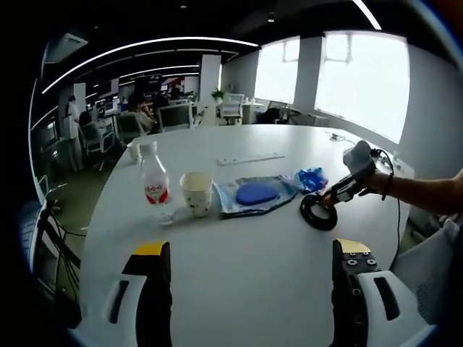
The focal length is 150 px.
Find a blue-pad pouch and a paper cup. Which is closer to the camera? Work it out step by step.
Blue-pad pouch: at (254, 195), depth ≈ 38.2 cm
Paper cup: at (197, 192), depth ≈ 27.3 cm
Compare the depths: 27.3 < 38.2
Closer to the camera: paper cup
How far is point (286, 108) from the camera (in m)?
2.695
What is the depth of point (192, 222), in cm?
30.4
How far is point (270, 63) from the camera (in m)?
3.230
